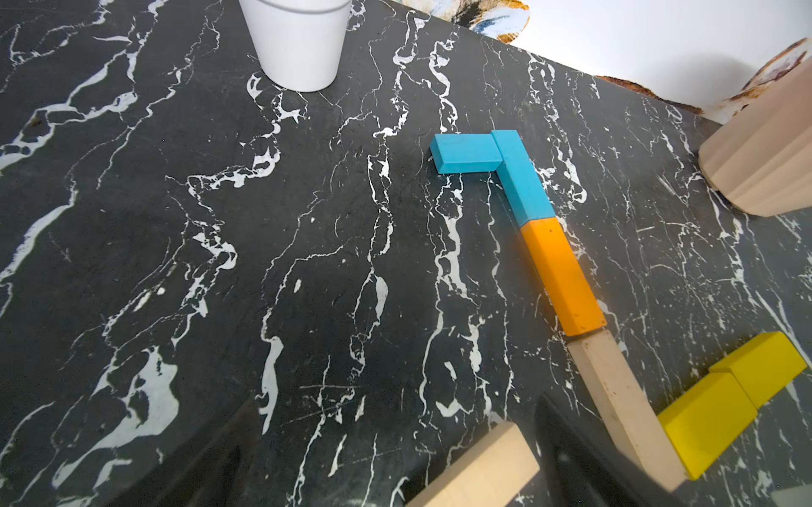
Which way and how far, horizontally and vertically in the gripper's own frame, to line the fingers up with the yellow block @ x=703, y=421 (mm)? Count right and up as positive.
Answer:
207, -98
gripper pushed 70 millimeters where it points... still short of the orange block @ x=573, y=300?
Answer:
Yes.
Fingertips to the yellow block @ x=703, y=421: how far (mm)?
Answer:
237
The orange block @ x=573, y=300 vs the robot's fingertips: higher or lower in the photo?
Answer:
Higher.
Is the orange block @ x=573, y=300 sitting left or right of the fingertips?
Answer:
right
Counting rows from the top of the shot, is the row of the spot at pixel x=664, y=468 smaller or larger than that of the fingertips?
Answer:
Larger.
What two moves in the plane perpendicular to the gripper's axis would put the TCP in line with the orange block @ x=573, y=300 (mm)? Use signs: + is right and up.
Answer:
129, -40
